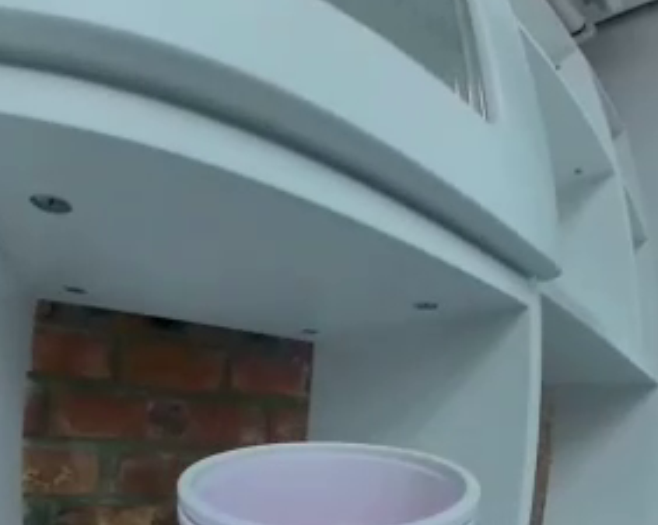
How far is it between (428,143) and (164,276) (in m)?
0.147

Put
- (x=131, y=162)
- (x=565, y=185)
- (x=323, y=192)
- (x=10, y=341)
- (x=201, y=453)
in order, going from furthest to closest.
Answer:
(x=565, y=185) → (x=201, y=453) → (x=10, y=341) → (x=323, y=192) → (x=131, y=162)

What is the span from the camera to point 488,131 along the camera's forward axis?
0.564 ft

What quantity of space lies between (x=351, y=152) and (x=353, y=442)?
234 mm

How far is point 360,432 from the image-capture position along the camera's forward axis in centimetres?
26.0

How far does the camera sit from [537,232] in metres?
0.177

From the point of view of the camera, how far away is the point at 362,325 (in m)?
0.268

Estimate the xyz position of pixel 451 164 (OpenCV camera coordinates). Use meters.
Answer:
(0.048, -0.040, 0.142)

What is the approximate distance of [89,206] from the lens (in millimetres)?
117

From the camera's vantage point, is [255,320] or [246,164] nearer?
[246,164]

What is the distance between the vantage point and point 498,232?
0.522 feet

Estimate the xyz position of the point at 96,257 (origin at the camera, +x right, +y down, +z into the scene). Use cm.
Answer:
(-11.5, -0.8, 16.3)

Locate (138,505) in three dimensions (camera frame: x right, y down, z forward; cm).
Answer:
(-20.6, 23.9, 27.9)

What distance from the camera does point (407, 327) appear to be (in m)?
0.254

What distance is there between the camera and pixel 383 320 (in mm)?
250

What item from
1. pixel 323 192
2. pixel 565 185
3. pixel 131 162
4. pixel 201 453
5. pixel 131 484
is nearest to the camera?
pixel 131 162

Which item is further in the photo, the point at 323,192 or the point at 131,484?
the point at 131,484

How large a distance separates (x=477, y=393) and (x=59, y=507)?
39.4cm

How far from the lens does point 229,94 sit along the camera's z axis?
0.327 ft

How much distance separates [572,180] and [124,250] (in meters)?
0.671

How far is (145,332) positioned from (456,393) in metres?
0.311

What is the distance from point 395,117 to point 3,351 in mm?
239

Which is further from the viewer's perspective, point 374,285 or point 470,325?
point 470,325
